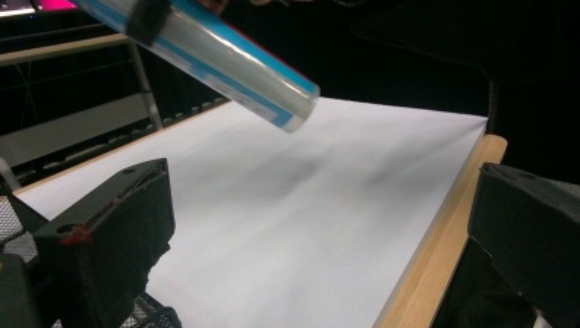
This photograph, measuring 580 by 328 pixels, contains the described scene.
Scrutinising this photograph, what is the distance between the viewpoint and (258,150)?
19.82 inches

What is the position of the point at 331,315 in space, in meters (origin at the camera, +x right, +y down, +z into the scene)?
(0.032, 0.116, 0.243)

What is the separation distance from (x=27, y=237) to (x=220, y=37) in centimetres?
31.0

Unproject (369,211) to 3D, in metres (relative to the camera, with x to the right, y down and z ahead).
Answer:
(0.087, 0.052, 0.346)

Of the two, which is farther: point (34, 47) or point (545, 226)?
point (34, 47)

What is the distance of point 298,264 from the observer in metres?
0.291

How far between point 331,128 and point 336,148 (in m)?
0.080

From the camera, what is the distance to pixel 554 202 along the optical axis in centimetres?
6.7

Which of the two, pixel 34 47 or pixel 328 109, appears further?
pixel 34 47

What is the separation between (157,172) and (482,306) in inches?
10.58

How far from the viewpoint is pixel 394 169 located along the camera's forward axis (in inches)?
16.33

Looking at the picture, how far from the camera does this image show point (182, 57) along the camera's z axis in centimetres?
27.4

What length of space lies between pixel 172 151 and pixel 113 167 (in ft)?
0.300

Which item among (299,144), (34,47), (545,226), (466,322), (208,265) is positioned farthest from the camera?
(34,47)

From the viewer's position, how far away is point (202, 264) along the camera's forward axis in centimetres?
30.2

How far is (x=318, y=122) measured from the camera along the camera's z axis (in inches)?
22.69

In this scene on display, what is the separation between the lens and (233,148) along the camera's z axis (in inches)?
20.33

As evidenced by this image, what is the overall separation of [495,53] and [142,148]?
53.0cm

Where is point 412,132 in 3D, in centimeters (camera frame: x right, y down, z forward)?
(19.4, -5.0, 50.3)

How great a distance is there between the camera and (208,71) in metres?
0.282

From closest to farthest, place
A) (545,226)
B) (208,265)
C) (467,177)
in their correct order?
(545,226)
(208,265)
(467,177)

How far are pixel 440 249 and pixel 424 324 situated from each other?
83 millimetres

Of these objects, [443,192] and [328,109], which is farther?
[328,109]
